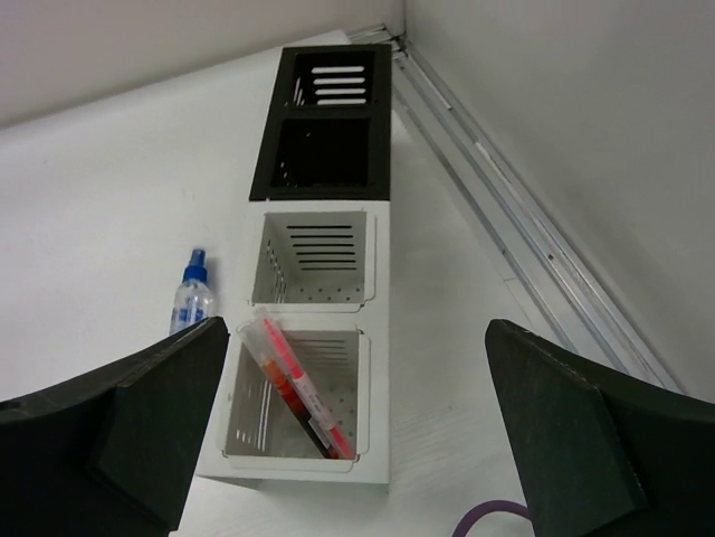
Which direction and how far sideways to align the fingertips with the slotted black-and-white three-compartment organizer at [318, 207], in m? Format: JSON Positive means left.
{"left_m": 0.026}
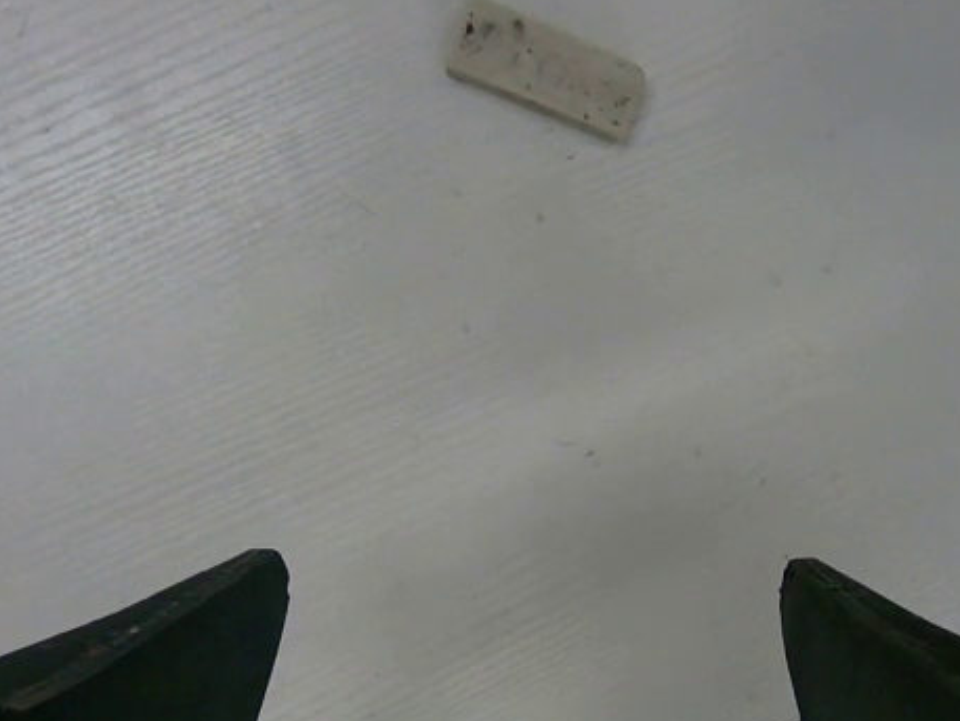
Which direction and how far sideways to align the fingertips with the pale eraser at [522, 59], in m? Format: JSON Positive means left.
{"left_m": 0.006}
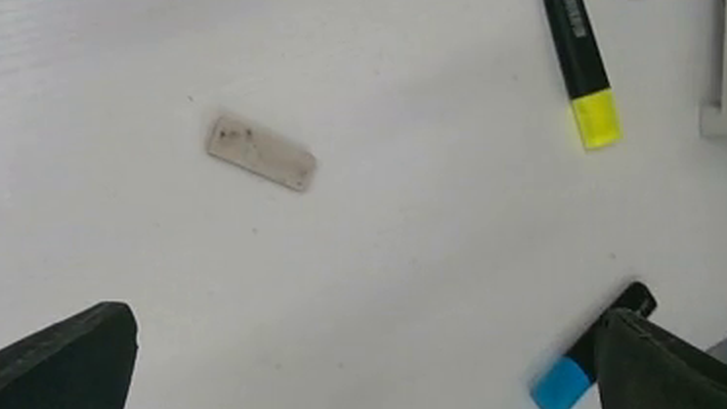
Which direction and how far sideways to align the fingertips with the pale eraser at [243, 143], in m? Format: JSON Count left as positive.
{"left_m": 0.070}
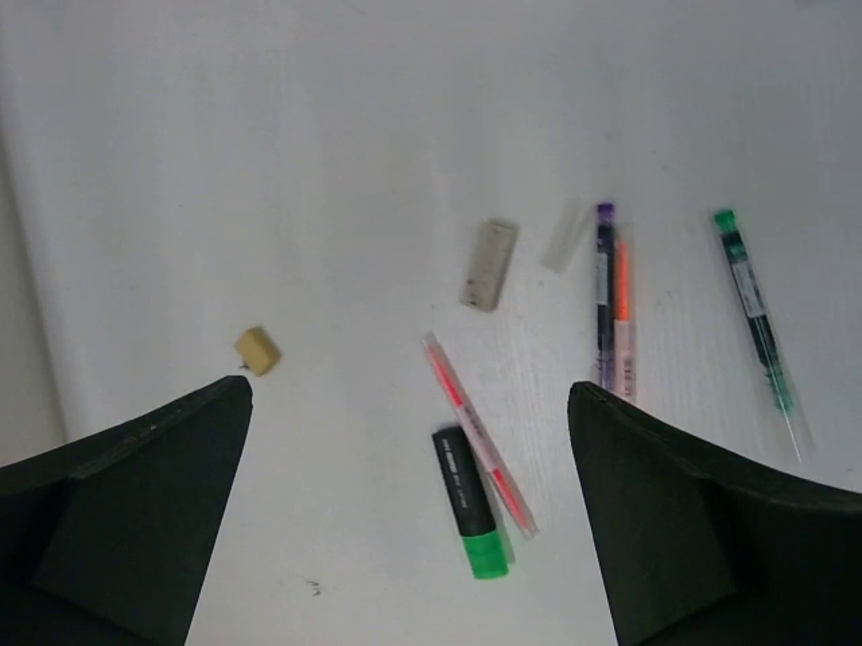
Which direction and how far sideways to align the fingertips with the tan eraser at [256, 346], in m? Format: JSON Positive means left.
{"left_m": 0.127}
